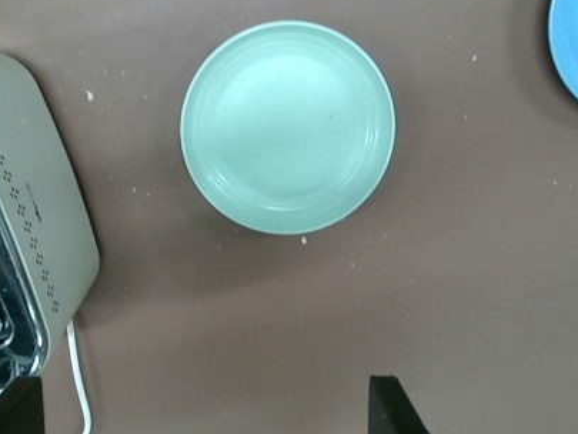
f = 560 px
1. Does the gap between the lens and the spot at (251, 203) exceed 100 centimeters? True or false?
False.
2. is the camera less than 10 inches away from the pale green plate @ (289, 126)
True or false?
False.
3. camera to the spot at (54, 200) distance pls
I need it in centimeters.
That's 45.3 centimeters.
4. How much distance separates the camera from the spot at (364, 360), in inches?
The depth is 24.6 inches.
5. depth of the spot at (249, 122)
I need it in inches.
Depth: 20.6 inches.
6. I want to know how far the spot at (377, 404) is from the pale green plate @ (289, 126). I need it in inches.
It comes to 16.0 inches.
